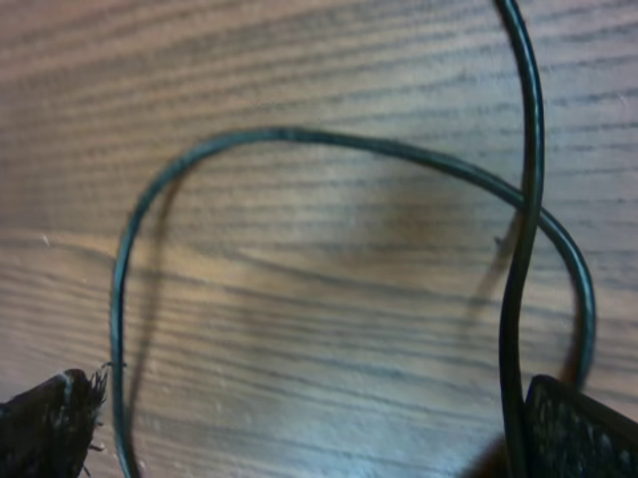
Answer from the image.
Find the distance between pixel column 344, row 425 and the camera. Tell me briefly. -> Pixel column 344, row 425 has a depth from the camera of 0.160 meters.
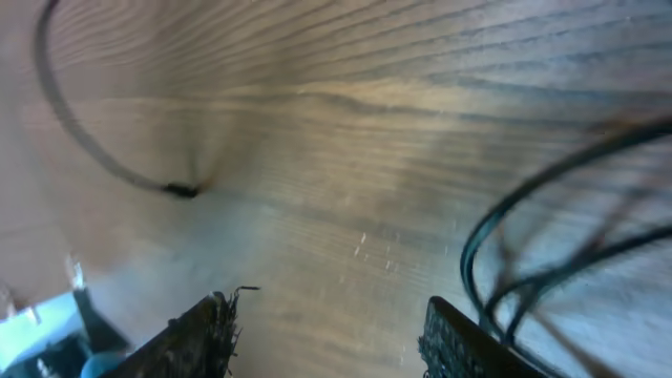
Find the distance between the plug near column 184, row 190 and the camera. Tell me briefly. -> The plug near column 184, row 190 has a depth from the camera of 0.302 meters.
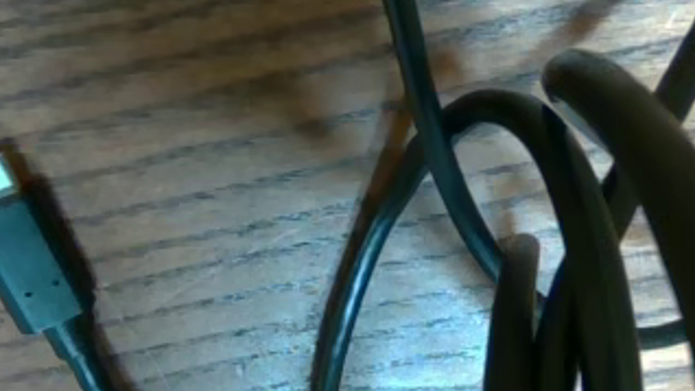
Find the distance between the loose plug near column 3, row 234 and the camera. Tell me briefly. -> The loose plug near column 3, row 234 has a depth from the camera of 0.120 meters.
